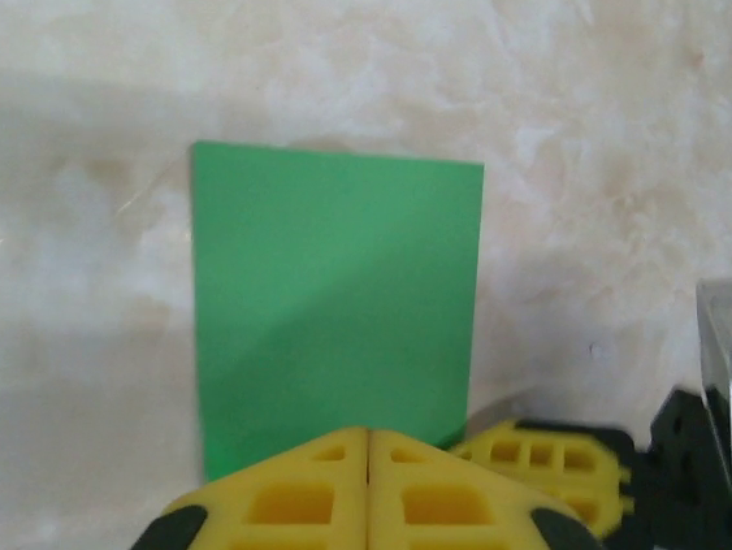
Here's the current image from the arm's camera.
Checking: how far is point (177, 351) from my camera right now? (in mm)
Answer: 140 mm from the camera.
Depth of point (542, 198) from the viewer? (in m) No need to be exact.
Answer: Maybe 0.20 m.
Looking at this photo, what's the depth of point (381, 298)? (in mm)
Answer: The depth is 171 mm.
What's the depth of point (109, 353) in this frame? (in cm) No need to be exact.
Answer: I'd say 13 cm.
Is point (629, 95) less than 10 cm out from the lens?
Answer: No.
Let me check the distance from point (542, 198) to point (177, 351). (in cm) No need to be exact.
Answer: Straight line: 15 cm.
